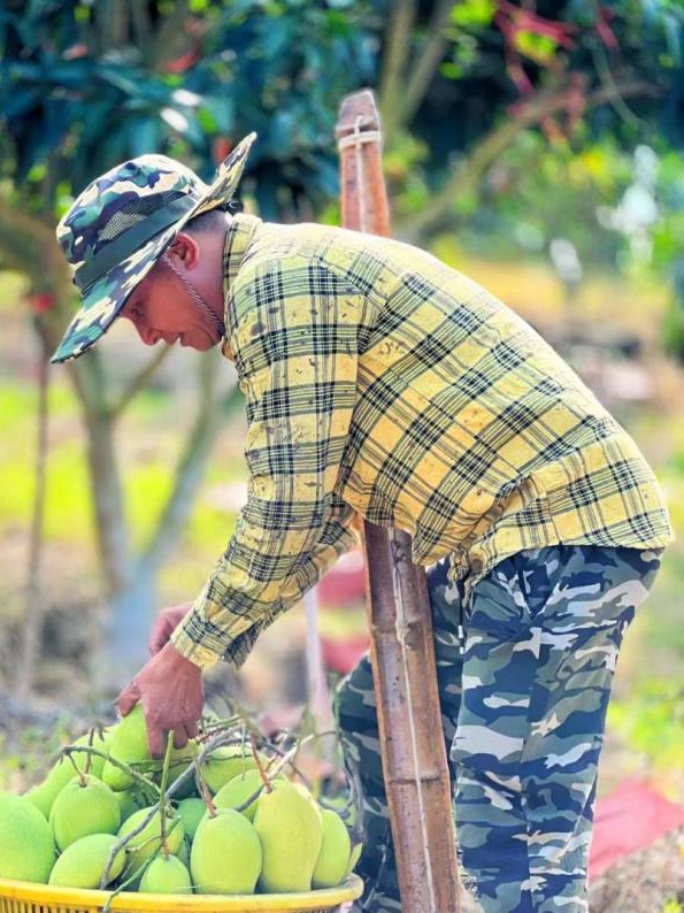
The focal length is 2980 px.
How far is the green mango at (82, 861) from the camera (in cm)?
487.9
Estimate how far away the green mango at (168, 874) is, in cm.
485.5
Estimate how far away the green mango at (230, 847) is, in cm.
487.9
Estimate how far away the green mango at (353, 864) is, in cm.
523.8
